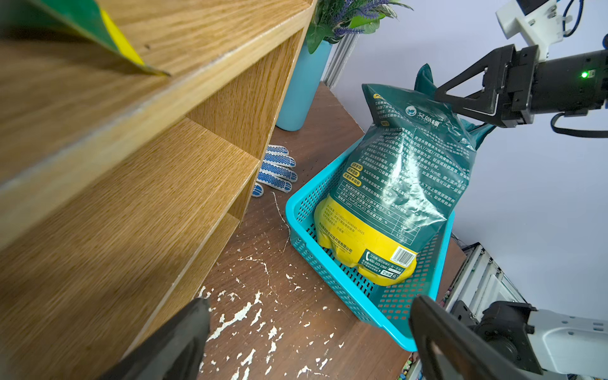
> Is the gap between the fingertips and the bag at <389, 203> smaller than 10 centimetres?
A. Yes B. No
B
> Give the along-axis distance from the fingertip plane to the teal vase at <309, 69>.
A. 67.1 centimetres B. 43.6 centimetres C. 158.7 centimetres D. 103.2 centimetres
B
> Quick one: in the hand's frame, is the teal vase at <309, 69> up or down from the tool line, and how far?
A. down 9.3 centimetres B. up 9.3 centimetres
B
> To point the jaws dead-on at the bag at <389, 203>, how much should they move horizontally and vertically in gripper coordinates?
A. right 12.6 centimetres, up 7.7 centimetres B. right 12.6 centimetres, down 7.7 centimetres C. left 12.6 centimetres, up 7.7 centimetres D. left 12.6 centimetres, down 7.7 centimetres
B
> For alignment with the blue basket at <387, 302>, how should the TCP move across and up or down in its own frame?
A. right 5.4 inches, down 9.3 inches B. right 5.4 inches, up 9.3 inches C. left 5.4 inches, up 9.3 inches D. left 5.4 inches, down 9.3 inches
A
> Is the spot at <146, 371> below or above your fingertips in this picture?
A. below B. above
A
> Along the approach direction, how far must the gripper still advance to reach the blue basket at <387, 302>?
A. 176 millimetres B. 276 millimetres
A
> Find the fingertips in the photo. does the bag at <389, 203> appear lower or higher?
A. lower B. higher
B
